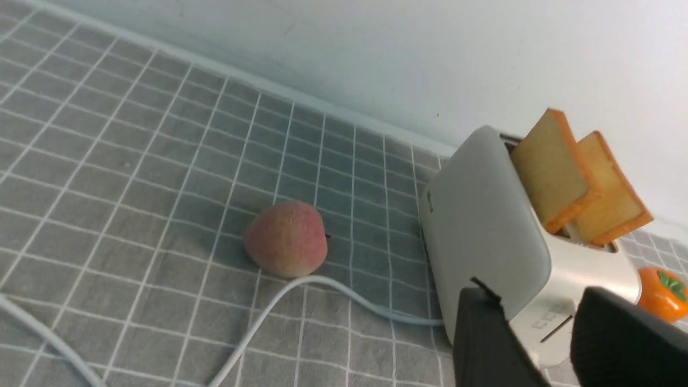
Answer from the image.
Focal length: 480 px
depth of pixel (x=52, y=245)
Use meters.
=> 0.408m.
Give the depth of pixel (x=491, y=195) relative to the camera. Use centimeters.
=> 48.3cm.
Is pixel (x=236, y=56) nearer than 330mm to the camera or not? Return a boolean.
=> False
